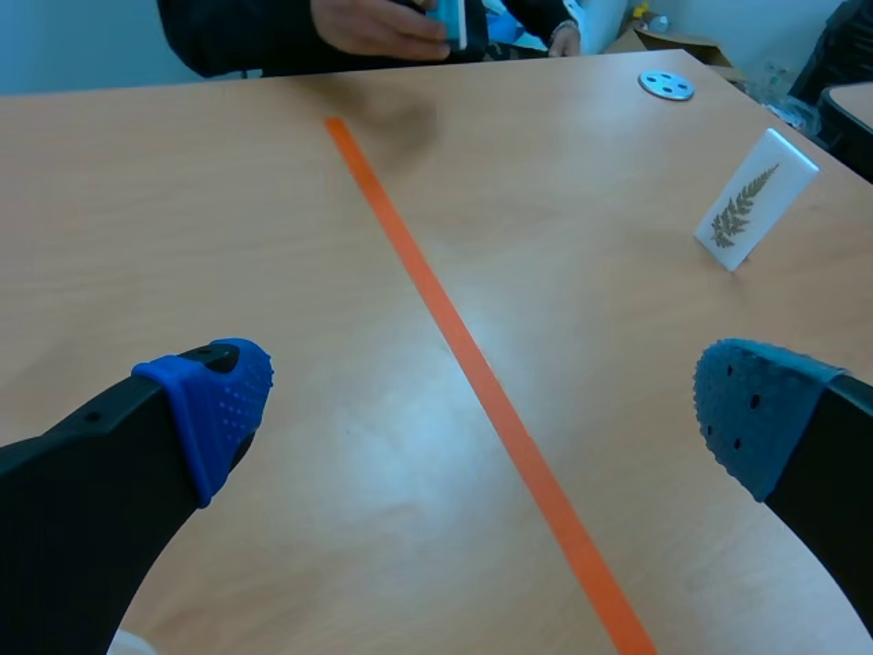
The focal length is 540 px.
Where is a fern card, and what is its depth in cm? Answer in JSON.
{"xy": [756, 198], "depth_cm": 45.8}
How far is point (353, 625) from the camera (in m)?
0.276
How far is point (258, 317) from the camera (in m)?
0.385
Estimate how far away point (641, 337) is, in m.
0.427
